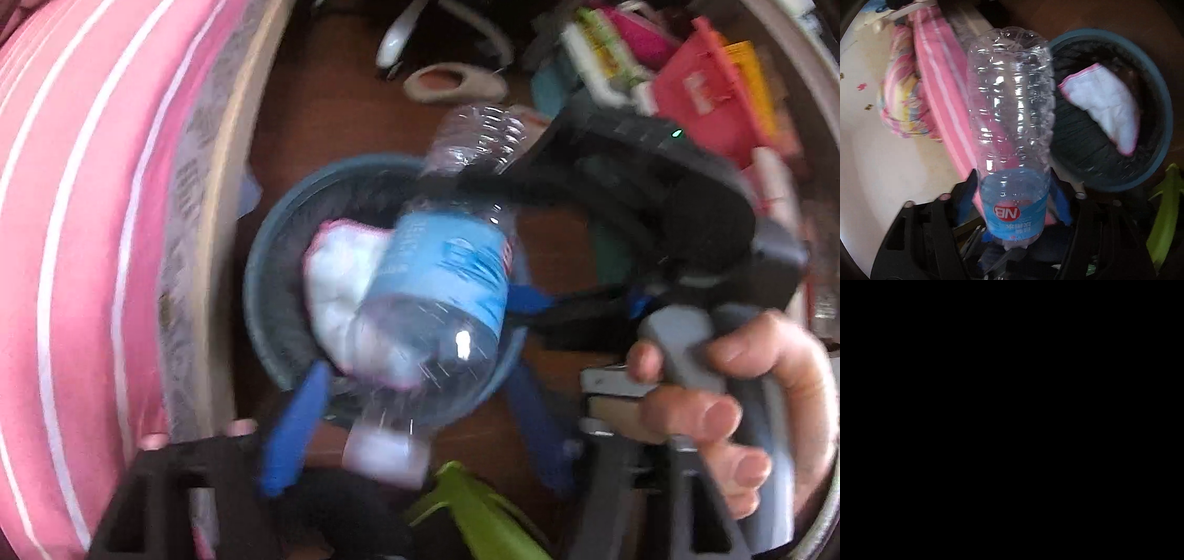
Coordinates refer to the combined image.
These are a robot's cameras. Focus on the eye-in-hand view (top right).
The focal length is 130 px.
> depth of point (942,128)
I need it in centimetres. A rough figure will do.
Close to 37 cm.
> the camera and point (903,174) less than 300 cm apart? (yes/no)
yes
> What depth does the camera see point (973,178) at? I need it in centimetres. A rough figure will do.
Depth: 10 cm.
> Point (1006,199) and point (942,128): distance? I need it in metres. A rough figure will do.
Somewhere around 0.36 m.
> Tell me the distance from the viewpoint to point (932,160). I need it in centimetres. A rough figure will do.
It's about 183 cm away.
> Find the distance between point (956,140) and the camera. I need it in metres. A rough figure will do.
It's roughly 0.35 m from the lens.
